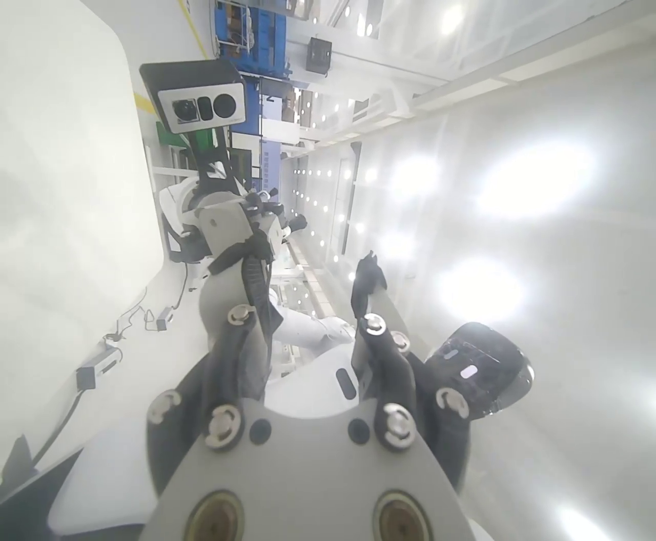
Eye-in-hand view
Nearer to camera: the white table @ (x=62, y=205), or pixel (x=113, y=18)? Answer in JSON. Answer: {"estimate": "white table @ (x=62, y=205)"}
Nearer to camera: pixel (x=151, y=356), or pixel (x=496, y=351)? Answer in JSON. Answer: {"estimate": "pixel (x=496, y=351)"}
Nearer to camera: pixel (x=101, y=451), or pixel (x=201, y=471)? Answer in JSON. Answer: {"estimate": "pixel (x=201, y=471)"}
Nearer to camera: pixel (x=567, y=210), or pixel (x=50, y=213)? Answer in JSON. Answer: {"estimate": "pixel (x=50, y=213)"}
Roughly how far is the white table @ (x=62, y=205) from pixel (x=496, y=351) in the actual scene? (in millimeters) Answer in JSON. Answer: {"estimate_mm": 867}
Estimate the true distance between pixel (x=567, y=210) and pixel (x=50, y=213). (in millimeters) Answer in JSON. Answer: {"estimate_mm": 4986}
